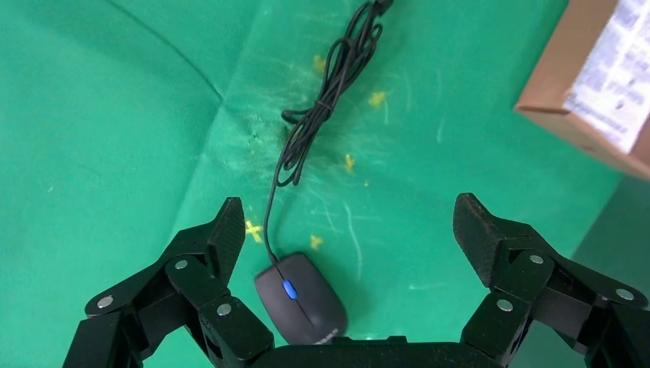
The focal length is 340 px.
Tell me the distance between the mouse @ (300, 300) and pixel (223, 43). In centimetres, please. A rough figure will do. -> 22 centimetres
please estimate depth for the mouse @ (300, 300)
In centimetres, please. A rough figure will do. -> 31 centimetres
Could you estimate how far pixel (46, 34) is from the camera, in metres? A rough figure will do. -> 0.21 metres
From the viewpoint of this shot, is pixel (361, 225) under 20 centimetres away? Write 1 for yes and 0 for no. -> 0
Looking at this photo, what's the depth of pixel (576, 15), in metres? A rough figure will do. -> 0.29 metres
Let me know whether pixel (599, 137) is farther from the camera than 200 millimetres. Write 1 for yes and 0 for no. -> 1
